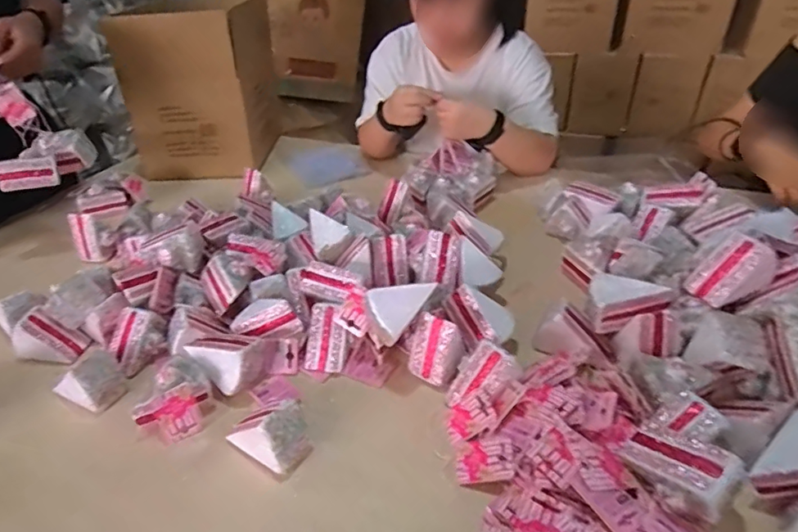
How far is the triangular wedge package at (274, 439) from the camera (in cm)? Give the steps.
Edge pixels: (298, 402), (247, 457)
True size: about 8.3 cm
Size in the image = sqrt((298 - 247)^2 + (457 - 402)^2) = 75 px
Focal length: about 520 px
Distance from the camera = focal length * true size / size in the image = 520 * 8.3 / 75 = 57.5 cm
